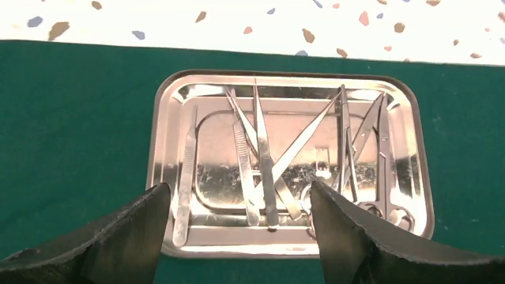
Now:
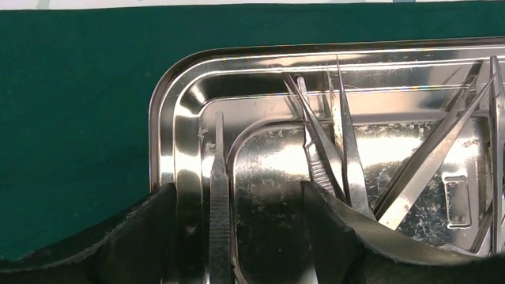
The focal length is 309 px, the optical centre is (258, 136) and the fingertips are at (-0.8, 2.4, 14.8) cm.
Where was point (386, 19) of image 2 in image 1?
[290, 63]
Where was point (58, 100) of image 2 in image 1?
[105, 91]
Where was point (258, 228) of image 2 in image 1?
[209, 167]
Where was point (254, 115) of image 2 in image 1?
[212, 106]
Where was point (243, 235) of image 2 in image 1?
[200, 170]
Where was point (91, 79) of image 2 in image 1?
[125, 81]
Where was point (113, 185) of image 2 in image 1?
[130, 138]
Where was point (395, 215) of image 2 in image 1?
[285, 162]
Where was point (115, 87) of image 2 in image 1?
[138, 86]
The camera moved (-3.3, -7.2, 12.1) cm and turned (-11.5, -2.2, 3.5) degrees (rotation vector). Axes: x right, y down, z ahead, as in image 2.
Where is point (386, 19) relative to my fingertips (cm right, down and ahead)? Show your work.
Same point in image 1: (290, 63)
Lens distortion: small
With the camera's turn undone = (290, 63) rotated by (11.5, 2.2, -3.5) degrees = (298, -10)
Shift in x = 298 - 386 = -88 px
Pixels from centre = 298 - 258 = 40 px
Depth = (focal length * move right - pixels from centre * move ahead) / shift = (309 * (-3.3) - 40 * 12.1) / (-88) = (-1019.7 - 484) / (-88) = -1503.7 / (-88) = 17.1 cm
Right of the camera ≈ 7.2 cm
Down from the camera ≈ -6.5 cm
Offset = (right, down, depth) - fingertips = (7.2, -6.5, 17.1) - (-0.8, 2.4, 14.8) = (8.0, -8.9, 2.3) cm
Would the fingertips close on that exact spot? no
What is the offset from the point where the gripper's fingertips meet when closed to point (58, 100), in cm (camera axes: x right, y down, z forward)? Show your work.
Same point in image 1: (105, 91)
Lens distortion: small
With the camera's turn undone = (105, 91) rotated by (11.5, 2.2, -3.5) degrees = (108, 36)
Shift in y = 36 - 100 = -64 px
Pixels from centre = 36 - 136 = -100 px
Depth = (focal length * move down - pixels from centre * move ahead) / shift = (309 * (-7.2) - (-100) * 12.1) / (-64) = (-2224.8 - (-1210)) / (-64) = -1014.8 / (-64) = 15.9 cm
Right of the camera = (x - centre x) * depth / focal length = (58 - 258) * 15.9 / 309 = -10.3 cm
Down from the camera = (y - centre y) * depth / focal length = (100 - 136) * 15.9 / 309 = -1.9 cm
Offset = (right, down, depth) - fingertips = (-10.3, -1.9, 15.9) - (-0.8, 2.4, 14.8) = (-9.5, -4.3, 1.1) cm
Would the fingertips close on that exact spot? no
